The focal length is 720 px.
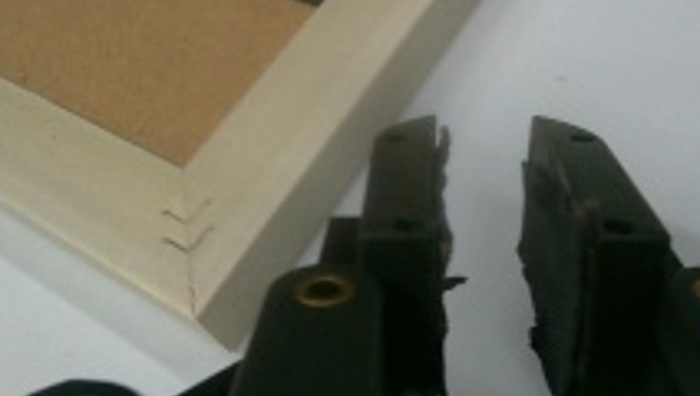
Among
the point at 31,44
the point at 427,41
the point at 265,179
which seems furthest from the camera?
the point at 31,44

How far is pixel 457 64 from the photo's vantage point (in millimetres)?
166

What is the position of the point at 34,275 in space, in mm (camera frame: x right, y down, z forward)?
(-67, 16, 161)

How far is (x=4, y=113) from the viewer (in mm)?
160

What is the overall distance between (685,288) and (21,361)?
0.426 ft

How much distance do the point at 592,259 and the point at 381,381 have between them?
27mm

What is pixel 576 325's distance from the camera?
0.256 ft

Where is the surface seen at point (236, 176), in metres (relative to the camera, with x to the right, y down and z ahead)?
(-0.021, -0.004, 0.139)

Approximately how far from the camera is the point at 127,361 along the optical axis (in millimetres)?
146

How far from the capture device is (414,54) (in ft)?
0.511

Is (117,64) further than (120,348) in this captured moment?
Yes

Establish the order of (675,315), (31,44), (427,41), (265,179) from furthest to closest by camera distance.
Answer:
1. (31,44)
2. (427,41)
3. (265,179)
4. (675,315)

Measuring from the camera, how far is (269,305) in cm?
7.0

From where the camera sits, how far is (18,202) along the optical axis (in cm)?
14.7

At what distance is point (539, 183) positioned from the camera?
0.094 metres

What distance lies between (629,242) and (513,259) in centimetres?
6.7

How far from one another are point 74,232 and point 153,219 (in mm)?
15

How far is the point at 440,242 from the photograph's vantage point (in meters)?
0.074

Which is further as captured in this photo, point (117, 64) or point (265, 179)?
point (117, 64)

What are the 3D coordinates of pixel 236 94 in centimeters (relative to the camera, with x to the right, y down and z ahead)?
(-2.5, -2.3, 16.1)

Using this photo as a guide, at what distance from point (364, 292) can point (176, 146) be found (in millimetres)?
96

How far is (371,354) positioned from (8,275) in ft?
0.411
